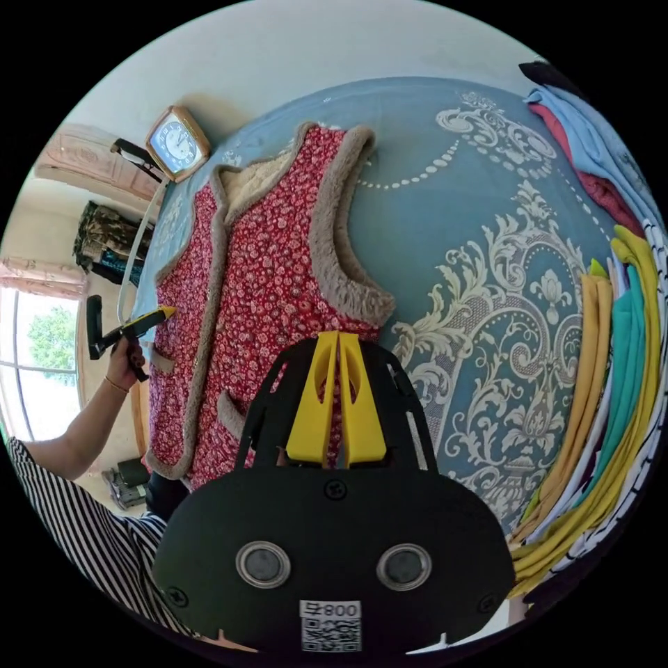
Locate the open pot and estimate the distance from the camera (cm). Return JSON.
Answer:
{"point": null, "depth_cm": null}
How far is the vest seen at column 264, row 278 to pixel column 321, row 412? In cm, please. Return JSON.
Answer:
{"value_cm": 18.7}
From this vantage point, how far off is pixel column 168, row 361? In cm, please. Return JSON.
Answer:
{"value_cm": 27.9}
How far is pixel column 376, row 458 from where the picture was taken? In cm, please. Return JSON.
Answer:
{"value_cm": 6.0}
